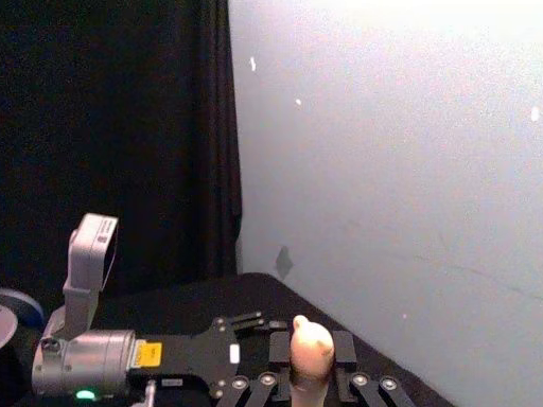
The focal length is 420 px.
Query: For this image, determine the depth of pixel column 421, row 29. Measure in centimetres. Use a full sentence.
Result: Looking through the camera, pixel column 421, row 29 is about 50 centimetres away.
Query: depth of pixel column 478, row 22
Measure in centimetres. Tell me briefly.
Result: The depth of pixel column 478, row 22 is 44 centimetres.
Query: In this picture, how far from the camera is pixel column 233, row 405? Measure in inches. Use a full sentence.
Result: Pixel column 233, row 405 lies at roughly 5 inches from the camera.
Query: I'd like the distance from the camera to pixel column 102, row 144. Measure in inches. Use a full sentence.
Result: Seen from the camera, pixel column 102, row 144 lies at a depth of 35 inches.
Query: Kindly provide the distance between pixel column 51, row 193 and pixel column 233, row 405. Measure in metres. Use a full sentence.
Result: In the real scene, pixel column 51, row 193 and pixel column 233, row 405 are separated by 0.87 metres, point to point.
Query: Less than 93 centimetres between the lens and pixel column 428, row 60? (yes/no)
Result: Yes.
